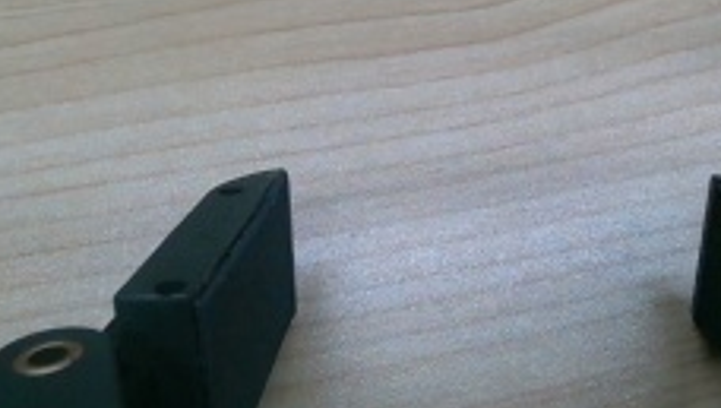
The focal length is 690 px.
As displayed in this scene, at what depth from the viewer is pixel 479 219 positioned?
0.378 ft

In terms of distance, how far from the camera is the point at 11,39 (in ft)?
0.464

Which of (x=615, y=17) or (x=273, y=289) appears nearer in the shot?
(x=273, y=289)

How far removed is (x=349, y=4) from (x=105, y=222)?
63mm

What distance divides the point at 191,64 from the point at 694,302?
0.328 feet

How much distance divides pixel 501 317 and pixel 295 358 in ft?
0.107

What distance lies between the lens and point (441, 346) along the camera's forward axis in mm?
106

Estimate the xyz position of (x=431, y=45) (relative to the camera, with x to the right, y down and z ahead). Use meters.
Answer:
(0.014, -0.031, 0.133)

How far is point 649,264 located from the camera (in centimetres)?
10.9

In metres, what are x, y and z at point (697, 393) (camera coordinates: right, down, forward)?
(0.051, 0.029, 0.099)

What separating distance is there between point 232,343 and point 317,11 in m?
0.084

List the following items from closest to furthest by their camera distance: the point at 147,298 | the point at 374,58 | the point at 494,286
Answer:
1. the point at 147,298
2. the point at 494,286
3. the point at 374,58

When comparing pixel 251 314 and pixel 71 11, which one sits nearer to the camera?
pixel 251 314

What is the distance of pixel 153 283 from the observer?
0.070 metres

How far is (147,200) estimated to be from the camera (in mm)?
122

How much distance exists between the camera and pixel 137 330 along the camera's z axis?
0.069 m

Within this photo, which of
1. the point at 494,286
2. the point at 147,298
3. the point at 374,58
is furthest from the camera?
the point at 374,58

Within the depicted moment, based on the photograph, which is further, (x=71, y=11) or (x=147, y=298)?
(x=71, y=11)

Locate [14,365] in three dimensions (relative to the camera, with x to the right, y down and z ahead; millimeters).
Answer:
(-31, 15, 66)

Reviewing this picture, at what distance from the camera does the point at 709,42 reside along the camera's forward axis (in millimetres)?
128

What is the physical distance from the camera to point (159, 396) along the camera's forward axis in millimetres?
70

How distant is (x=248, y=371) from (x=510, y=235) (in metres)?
0.052

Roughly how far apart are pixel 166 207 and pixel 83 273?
0.017 metres
